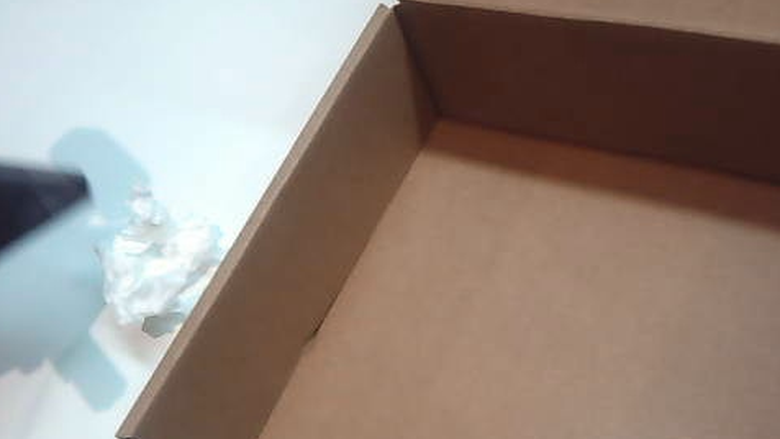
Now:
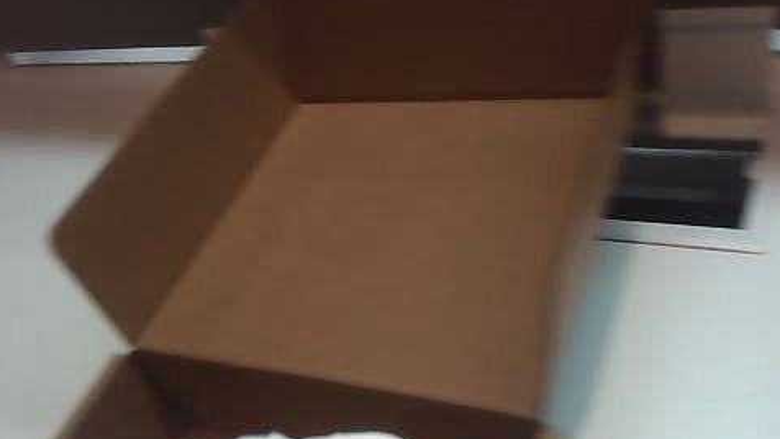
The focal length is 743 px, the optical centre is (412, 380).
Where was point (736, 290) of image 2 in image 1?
out of view
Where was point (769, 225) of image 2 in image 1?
out of view
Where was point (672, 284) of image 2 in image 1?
out of view
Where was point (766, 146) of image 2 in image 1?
out of view
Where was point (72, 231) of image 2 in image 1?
out of view
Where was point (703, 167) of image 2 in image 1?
out of view
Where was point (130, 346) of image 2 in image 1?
[395, 0]
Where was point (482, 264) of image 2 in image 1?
out of view
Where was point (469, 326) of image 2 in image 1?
out of view
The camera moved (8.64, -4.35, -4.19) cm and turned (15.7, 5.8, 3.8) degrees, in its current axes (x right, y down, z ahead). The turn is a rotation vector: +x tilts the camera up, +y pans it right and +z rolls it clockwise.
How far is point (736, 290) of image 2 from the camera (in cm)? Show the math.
Same point in image 1: out of view, so can't triangulate
Depth by eye ≈ 33.7 cm
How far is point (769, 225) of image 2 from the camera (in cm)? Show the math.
Same point in image 1: out of view, so can't triangulate
Depth by eye ≈ 35.3 cm
